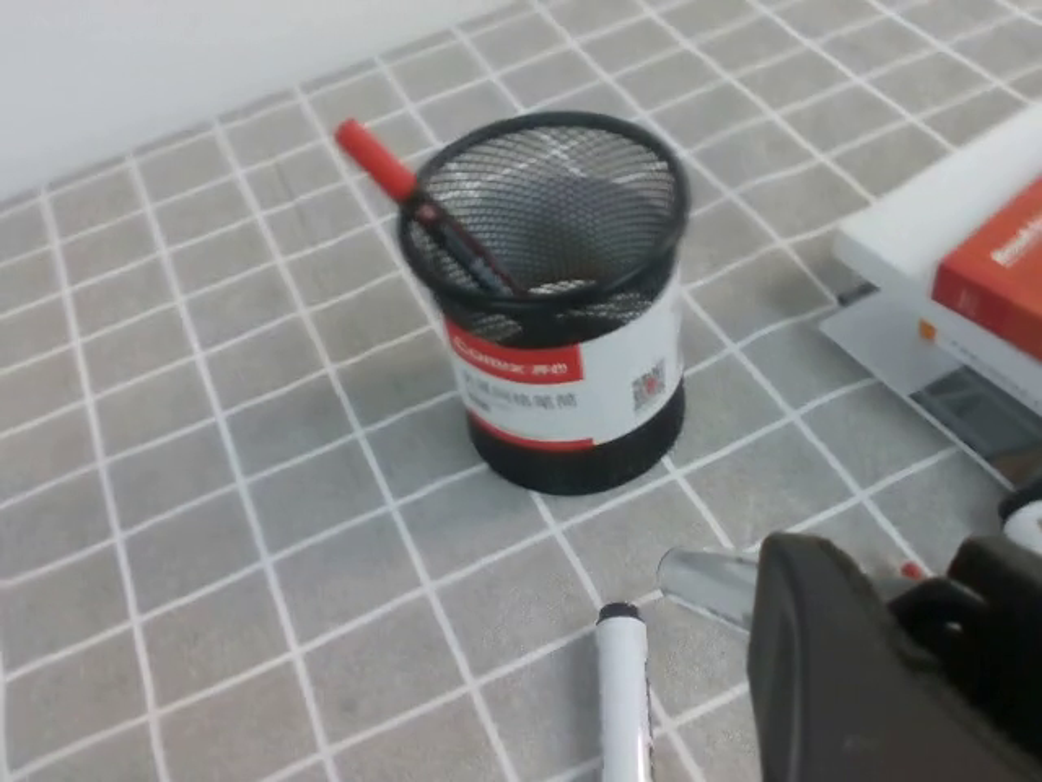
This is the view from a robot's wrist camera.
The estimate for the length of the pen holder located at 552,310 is 13 cm.
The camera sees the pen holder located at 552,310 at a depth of 28 cm.
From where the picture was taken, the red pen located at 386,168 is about 29 cm away.
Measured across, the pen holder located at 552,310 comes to 8 cm.
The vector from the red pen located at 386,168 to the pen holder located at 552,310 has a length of 6 cm.
